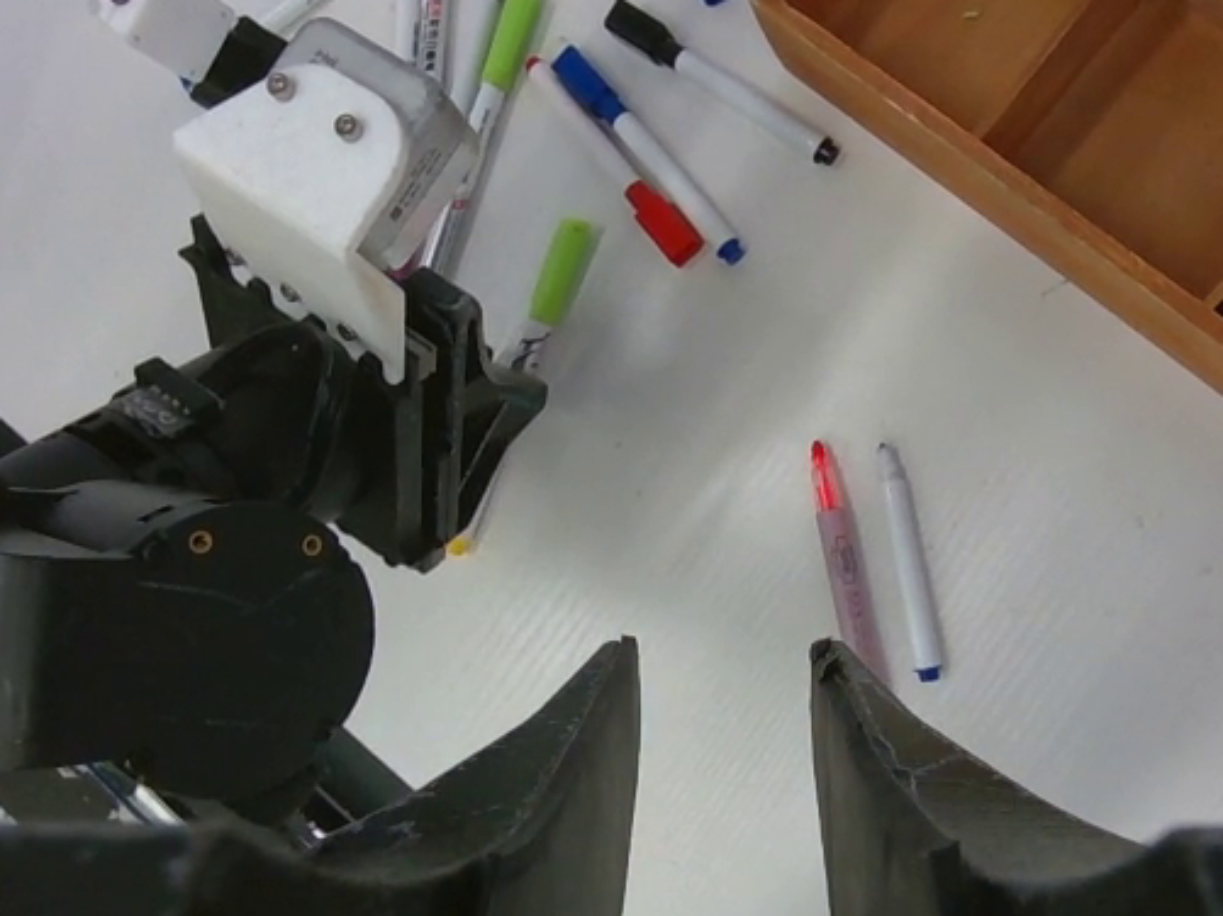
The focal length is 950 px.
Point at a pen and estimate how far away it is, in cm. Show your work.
Position in the image: (895, 483)
Opposite edges: (891, 448), (932, 680)
Apparent span = sqrt((932 - 891)**2 + (680 - 448)**2) = 236 px
Physical span ~ 8.2 cm
Distance from the camera = focal length * physical span / apparent span = 950 * 8.2 / 236 = 33.0 cm
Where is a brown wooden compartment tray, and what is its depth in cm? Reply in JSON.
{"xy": [1134, 113], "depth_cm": 30.7}
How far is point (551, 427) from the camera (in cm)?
37.6
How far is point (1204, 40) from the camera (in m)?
0.300
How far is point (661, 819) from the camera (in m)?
0.365
